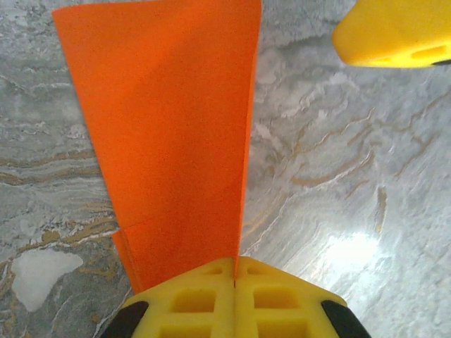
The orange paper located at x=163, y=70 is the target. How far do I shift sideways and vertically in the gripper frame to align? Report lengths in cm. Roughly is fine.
3 cm to the left; 6 cm up.
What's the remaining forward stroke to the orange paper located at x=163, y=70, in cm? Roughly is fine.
6 cm.
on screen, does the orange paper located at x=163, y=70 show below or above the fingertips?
Above.
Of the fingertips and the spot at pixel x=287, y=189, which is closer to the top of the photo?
The spot at pixel x=287, y=189.
